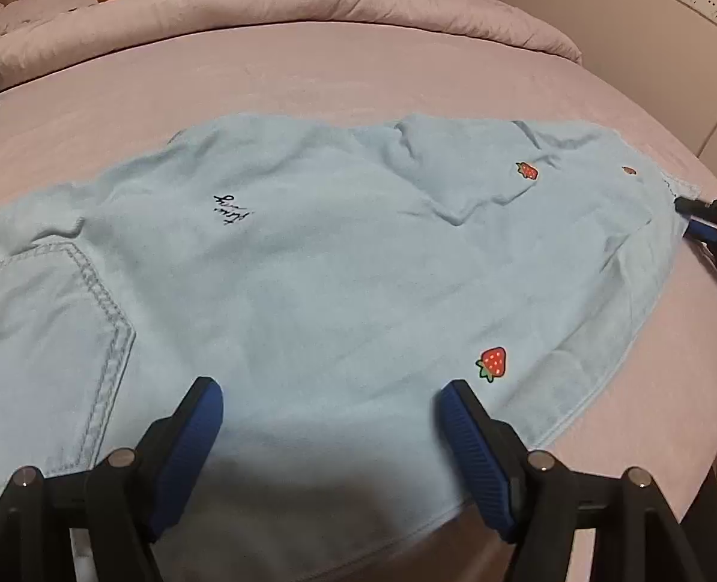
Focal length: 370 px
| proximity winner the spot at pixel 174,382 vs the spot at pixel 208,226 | spot at pixel 174,382 |
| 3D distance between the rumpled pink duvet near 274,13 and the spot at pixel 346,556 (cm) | 52.6 |
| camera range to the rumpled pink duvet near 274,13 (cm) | 36.7 |
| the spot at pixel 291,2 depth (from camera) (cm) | 36.6 |
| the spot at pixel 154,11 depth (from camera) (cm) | 29.2 |
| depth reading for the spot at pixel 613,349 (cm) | 12.7 |
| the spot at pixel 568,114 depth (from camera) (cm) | 31.7 |
